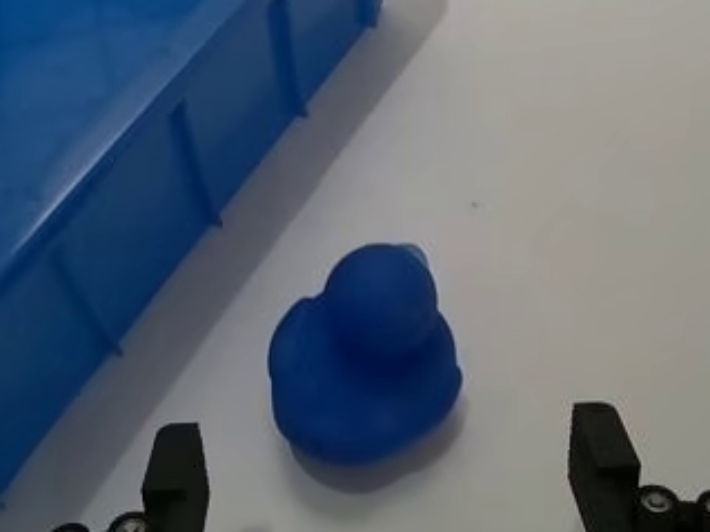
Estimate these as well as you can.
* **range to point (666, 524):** 5.8 in
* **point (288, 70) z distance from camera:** 10.2 in
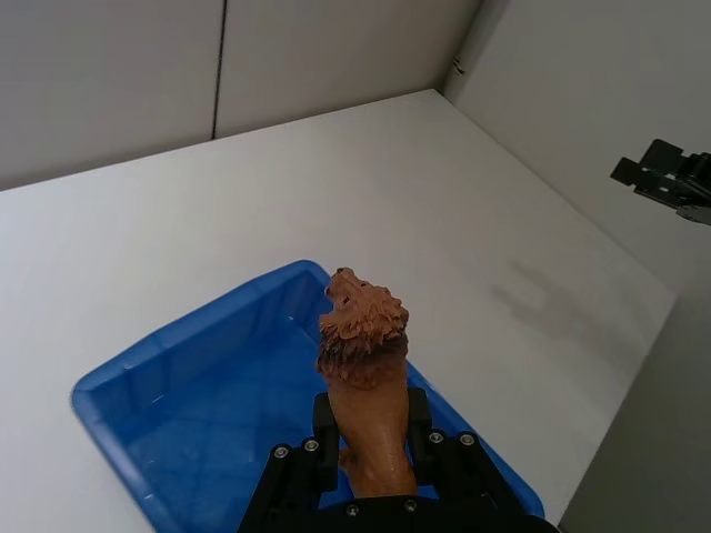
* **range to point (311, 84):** 22.2 in
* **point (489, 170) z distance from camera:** 25.7 in
